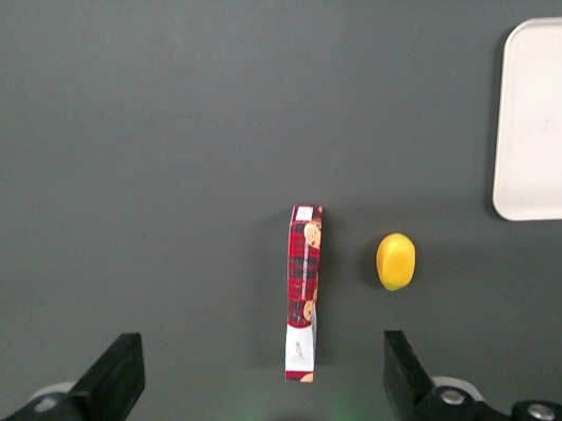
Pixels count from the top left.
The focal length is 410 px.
Q1. Is the red cookie box at column 304, row 291 still farther away than 84 centimetres along the line the tool tip is pointing? Answer yes or no.
A1. No.

Q2. How far across, left or right, is the red cookie box at column 304, row 291 from the jaws? In cm, please. Tell me briefly.
A2. Should be 3.3 centimetres to the right.

